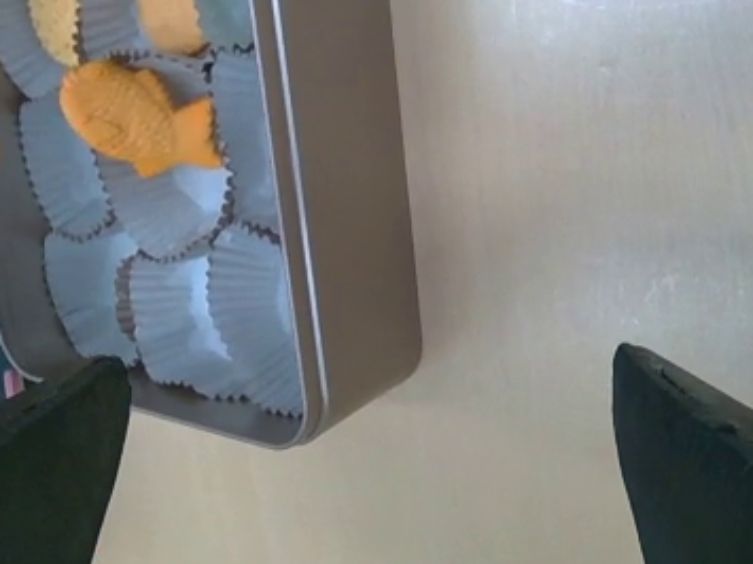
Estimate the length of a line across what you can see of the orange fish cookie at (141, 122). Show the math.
True size ≈ 3.3 cm
Edges: (123, 160), (162, 82)
Apparent size = √((162 − 123)² + (160 − 82)²) = 87 px
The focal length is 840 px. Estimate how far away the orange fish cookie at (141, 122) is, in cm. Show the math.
Distance = focal length × true size / apparent size = 840 × 3.3 / 87 = 31.9 cm
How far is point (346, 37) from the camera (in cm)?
24.9
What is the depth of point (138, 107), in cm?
30.4
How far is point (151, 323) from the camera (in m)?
0.34
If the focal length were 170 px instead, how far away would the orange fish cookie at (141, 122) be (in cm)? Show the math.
Distance = focal length × true size / apparent size = 170 × 3.3 / 87 = 6.4 cm
